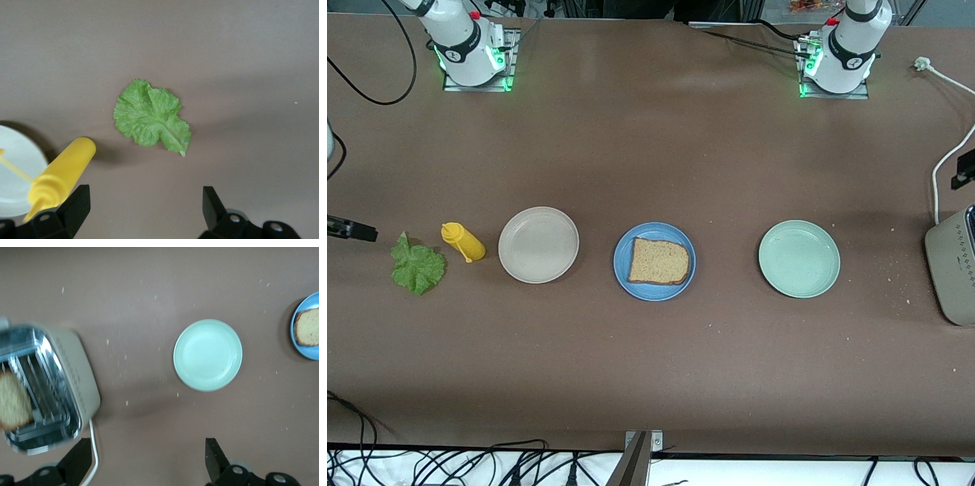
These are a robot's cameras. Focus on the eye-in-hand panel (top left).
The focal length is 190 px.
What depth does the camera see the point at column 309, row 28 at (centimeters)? 32.6 cm
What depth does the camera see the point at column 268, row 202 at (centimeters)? 42.1 cm
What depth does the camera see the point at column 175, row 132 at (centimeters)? 36.0 cm
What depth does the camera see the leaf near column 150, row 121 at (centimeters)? 35.3 cm
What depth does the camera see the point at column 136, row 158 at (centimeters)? 38.5 cm
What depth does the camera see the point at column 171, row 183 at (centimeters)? 40.2 cm
